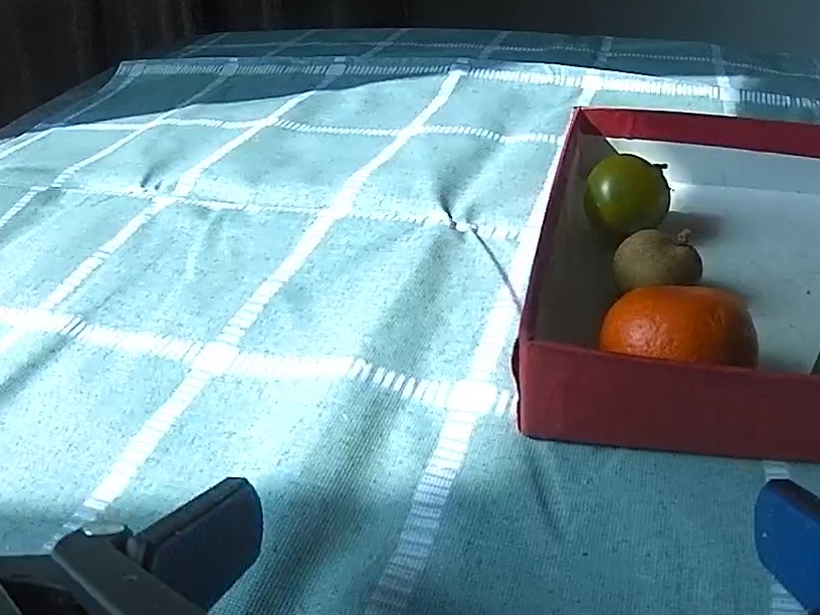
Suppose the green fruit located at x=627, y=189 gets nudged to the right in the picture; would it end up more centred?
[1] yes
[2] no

2

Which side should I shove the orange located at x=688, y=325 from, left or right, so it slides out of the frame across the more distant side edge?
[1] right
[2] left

1

